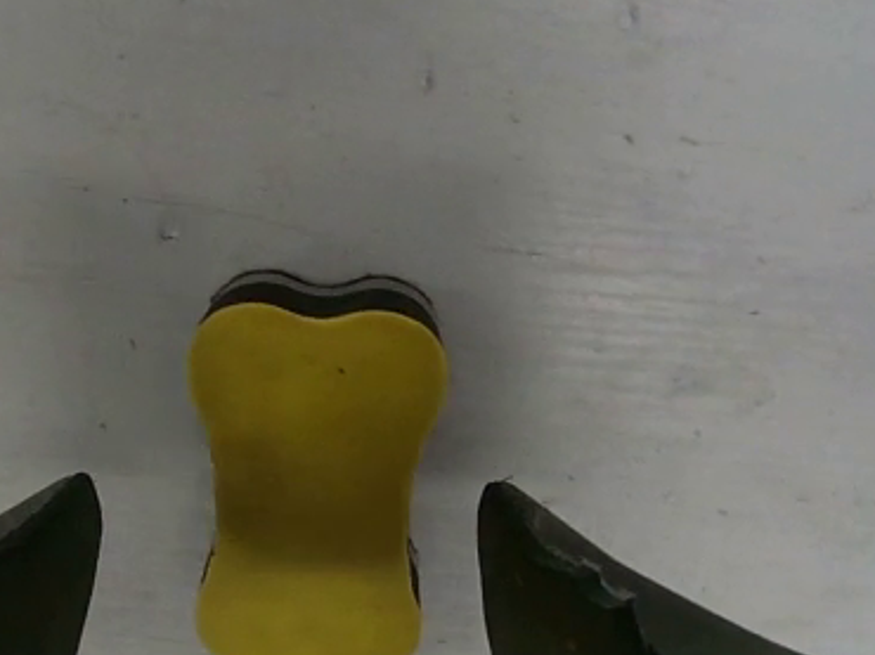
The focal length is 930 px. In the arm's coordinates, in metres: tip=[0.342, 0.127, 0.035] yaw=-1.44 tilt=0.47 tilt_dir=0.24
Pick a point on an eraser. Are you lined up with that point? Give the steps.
Eraser: at (310, 490)
Going straight down, the gripper lands at: (288, 490)
Gap right in the picture ≈ 0.004 m
Gap up in the picture ≈ 0.000 m
Picture right, in the arm's axes = (cos(yaw), sin(yaw)) = (cos(-1.44), sin(-1.44)) = (0.130, -0.991)
Picture up, in the arm's axes = (-sin(yaw), cos(yaw)) = (0.991, 0.130)
Move = gap right * picture right + gap up * picture up = 0.004 * (0.130, -0.991) + 0.000 * (0.991, 0.130) = (0.001, -0.004) m
Target = tip + move = (0.342, 0.127) + (0.001, -0.004) = (0.343, 0.123) m
Length of the move = sqrt(0.001^2 + (-0.004)^2) = 0.004 m
Lined up (within 0.02 m)? 0.004 < 0.02, so yes
